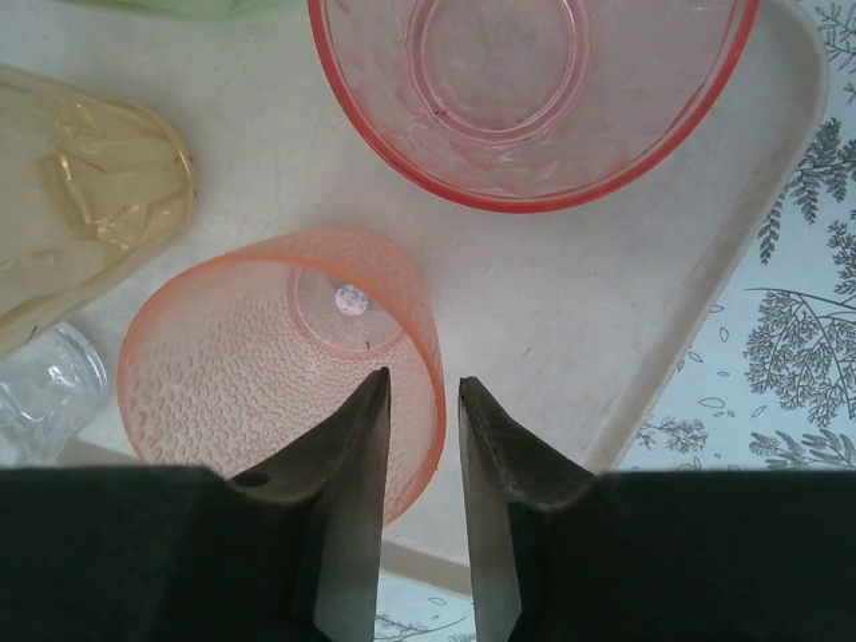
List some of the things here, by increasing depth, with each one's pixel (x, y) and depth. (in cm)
1. clear glass: [92, 187], 13.6 cm
2. clear glass: [244, 352], 16.9 cm
3. clear glass: [514, 106], 18.6 cm
4. white tray: [577, 321], 21.3 cm
5. clear glass: [52, 387], 23.4 cm

